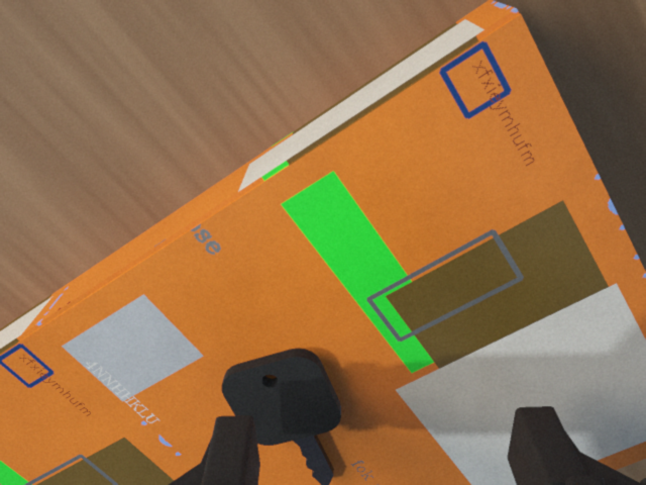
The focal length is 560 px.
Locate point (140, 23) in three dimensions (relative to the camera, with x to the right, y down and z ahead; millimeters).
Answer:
(-39, -46, 118)

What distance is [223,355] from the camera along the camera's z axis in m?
0.13

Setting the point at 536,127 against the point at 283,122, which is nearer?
the point at 536,127

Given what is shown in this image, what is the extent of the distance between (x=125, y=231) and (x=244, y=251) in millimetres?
40

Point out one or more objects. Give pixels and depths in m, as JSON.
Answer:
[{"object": "key", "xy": [287, 403], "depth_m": 0.135}, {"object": "book", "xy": [369, 270], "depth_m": 0.120}]

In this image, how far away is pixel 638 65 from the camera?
0.12 metres

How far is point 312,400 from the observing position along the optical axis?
134mm

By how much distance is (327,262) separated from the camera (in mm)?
120

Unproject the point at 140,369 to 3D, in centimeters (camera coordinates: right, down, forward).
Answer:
(-4.4, 3.1, 13.5)

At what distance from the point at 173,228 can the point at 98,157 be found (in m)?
0.03

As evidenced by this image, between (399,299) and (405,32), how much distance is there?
57 mm

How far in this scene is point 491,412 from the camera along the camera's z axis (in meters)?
0.14

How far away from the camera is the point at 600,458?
14.5 centimetres

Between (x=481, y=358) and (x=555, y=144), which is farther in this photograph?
(x=481, y=358)

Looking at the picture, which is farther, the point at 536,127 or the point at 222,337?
the point at 222,337

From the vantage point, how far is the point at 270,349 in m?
0.13

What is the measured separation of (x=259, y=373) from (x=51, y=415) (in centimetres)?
5.8

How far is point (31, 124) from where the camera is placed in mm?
129
